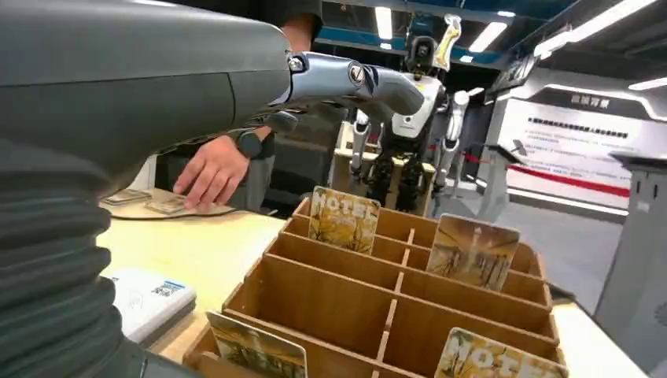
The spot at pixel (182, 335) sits 27.7 cm from the camera.
